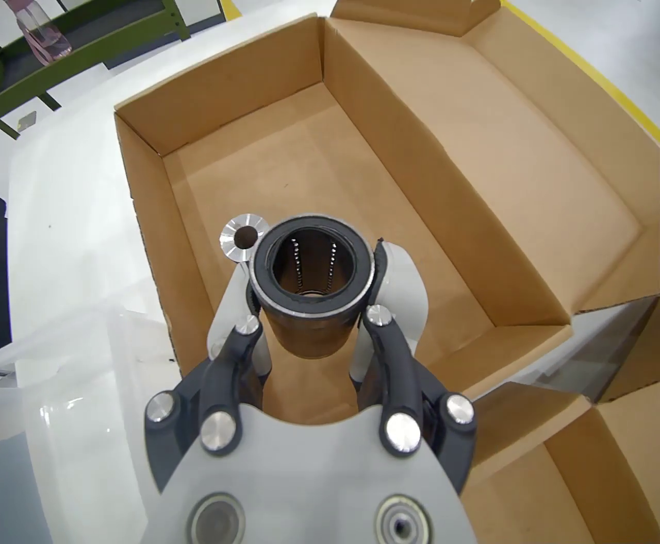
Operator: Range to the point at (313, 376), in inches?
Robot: 7.5 inches
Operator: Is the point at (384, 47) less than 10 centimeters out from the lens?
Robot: No
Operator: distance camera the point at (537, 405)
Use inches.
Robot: 5.2 inches
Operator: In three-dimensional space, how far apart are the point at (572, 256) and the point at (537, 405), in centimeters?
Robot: 9.1 centimeters
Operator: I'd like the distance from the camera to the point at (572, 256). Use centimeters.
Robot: 13.9 centimeters
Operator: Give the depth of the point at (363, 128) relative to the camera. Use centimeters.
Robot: 23.7 centimeters
